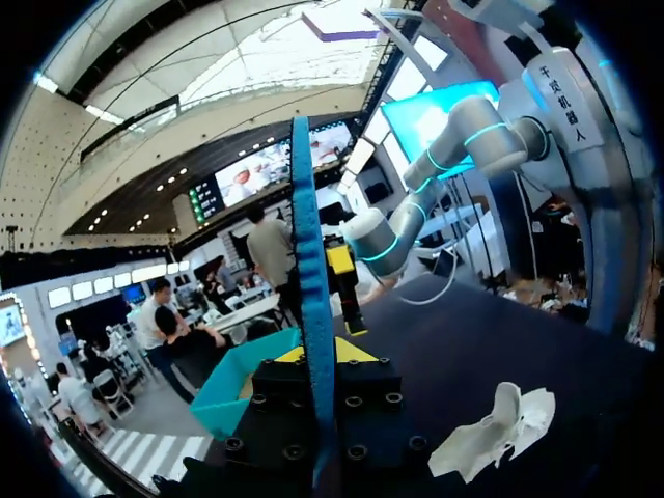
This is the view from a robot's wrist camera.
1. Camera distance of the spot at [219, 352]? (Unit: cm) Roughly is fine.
141
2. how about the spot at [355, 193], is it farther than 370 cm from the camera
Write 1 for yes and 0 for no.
1
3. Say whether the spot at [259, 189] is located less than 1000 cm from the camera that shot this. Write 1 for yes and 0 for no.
1
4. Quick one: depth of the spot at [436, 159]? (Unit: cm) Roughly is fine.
49
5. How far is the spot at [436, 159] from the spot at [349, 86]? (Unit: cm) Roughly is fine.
587
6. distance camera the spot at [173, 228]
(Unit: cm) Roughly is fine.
641
